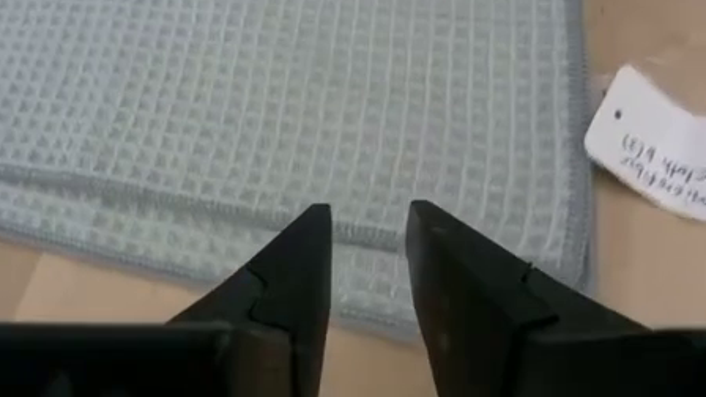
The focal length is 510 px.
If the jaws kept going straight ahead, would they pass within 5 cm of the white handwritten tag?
No.
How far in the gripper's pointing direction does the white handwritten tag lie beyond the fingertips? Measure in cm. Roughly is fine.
6 cm.
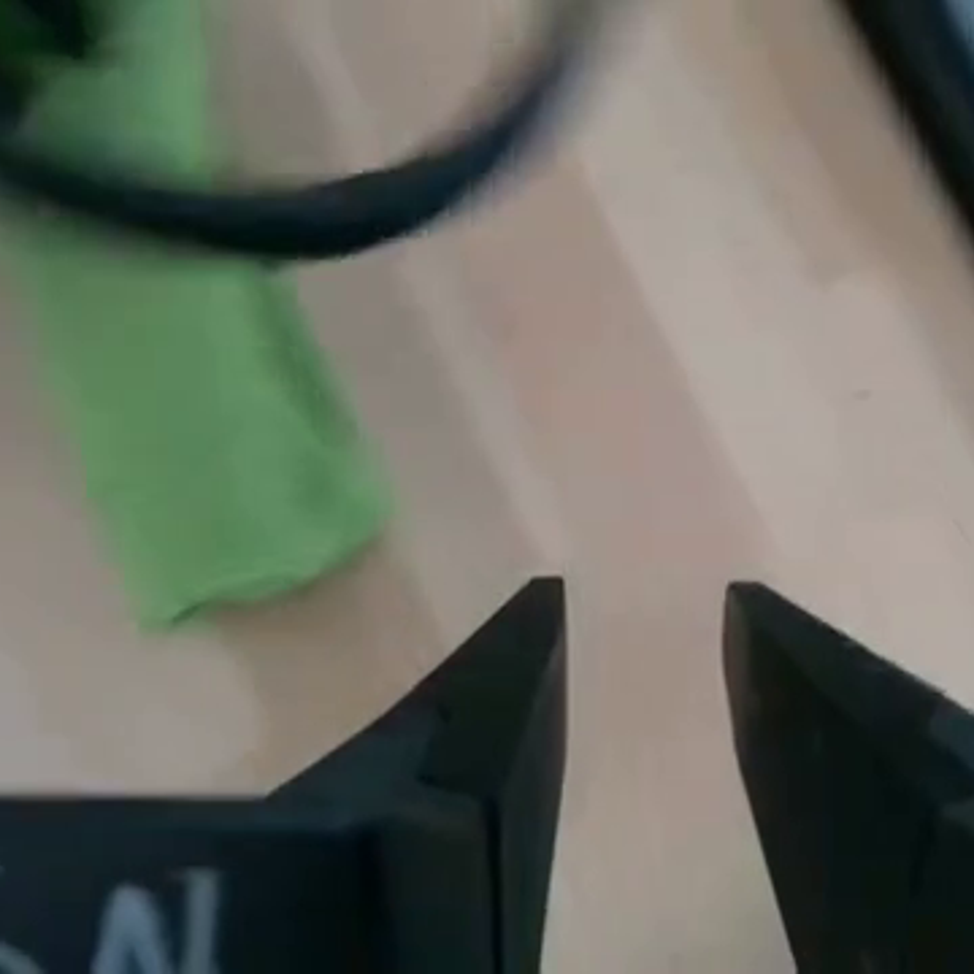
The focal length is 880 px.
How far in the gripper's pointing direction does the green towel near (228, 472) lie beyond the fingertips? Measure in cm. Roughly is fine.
12 cm.
